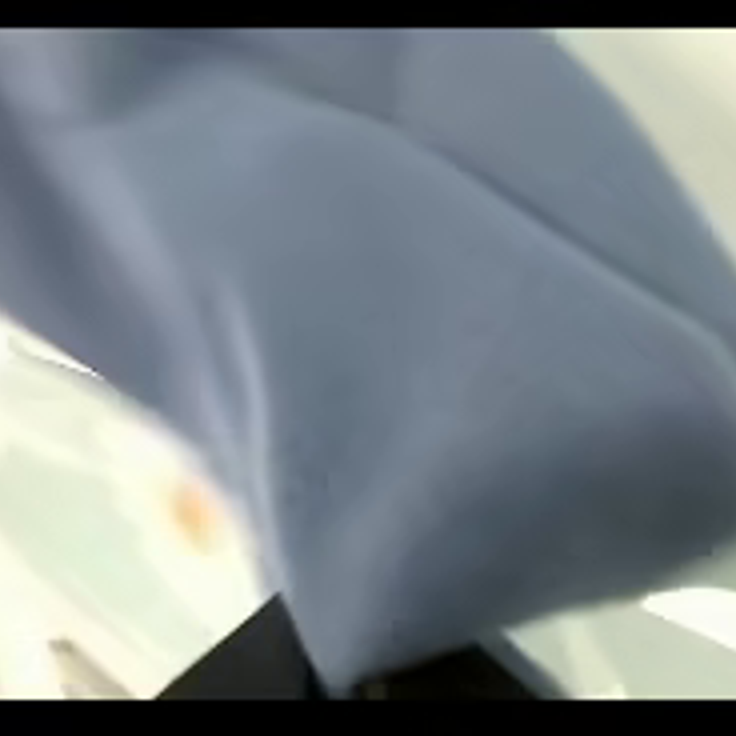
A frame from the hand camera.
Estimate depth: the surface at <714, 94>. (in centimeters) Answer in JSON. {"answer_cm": 18.4}
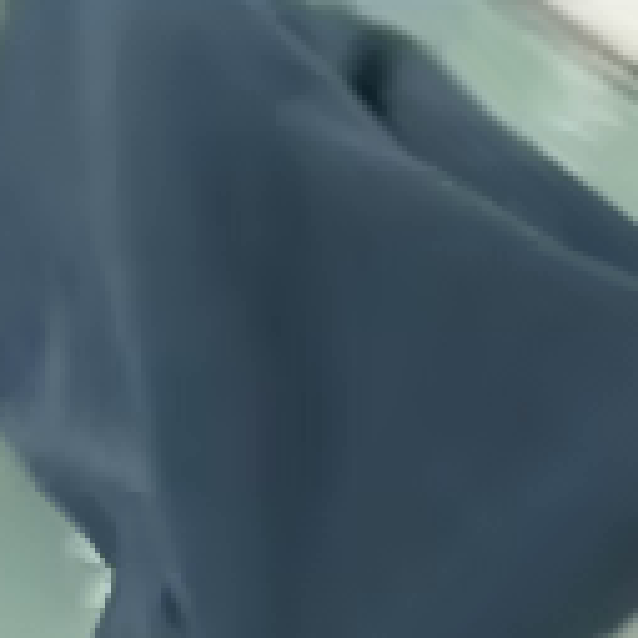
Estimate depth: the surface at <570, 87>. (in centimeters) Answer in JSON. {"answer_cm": 39.1}
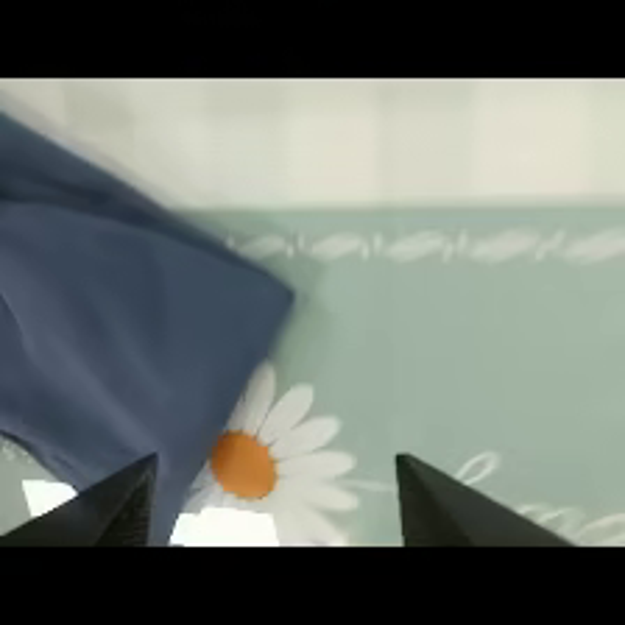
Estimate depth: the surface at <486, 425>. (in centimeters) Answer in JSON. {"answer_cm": 28.7}
